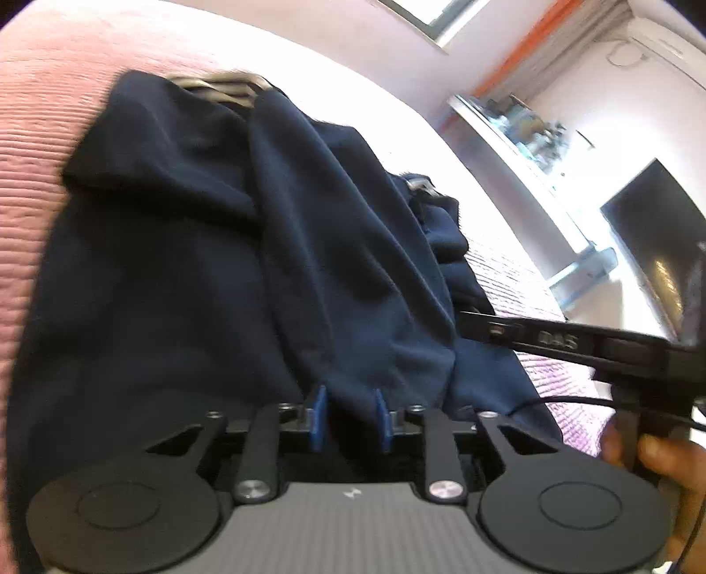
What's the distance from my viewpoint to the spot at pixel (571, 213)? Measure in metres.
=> 1.29
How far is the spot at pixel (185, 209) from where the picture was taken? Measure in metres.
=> 0.20
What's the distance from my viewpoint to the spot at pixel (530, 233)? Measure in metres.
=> 1.98
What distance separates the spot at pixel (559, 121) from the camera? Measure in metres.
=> 1.77
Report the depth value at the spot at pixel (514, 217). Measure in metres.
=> 2.09
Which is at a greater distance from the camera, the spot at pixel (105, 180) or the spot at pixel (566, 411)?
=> spot at pixel (566, 411)
